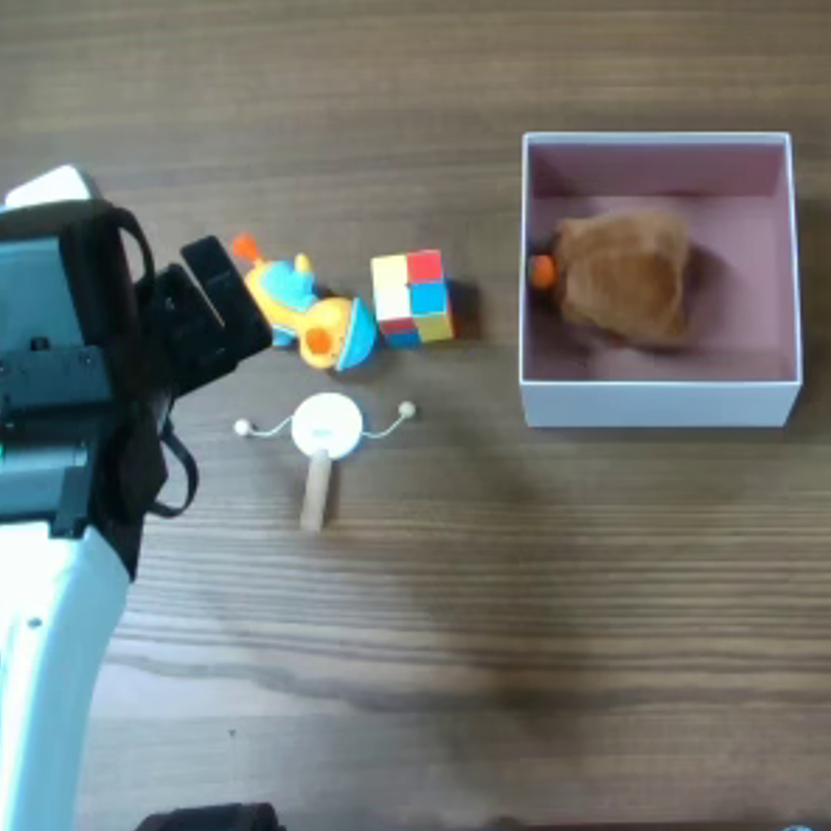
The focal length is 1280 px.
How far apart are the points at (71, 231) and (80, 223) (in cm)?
0.5
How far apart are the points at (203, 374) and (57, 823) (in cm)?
28.9
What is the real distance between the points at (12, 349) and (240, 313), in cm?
16.8
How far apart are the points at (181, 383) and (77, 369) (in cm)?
13.9
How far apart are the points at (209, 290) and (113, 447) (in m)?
0.188
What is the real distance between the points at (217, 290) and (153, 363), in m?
0.080
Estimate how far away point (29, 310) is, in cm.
54.5
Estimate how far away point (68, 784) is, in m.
0.477
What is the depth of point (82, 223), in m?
0.557
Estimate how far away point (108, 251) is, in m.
0.571
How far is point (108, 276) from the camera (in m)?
0.572
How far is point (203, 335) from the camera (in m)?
0.688
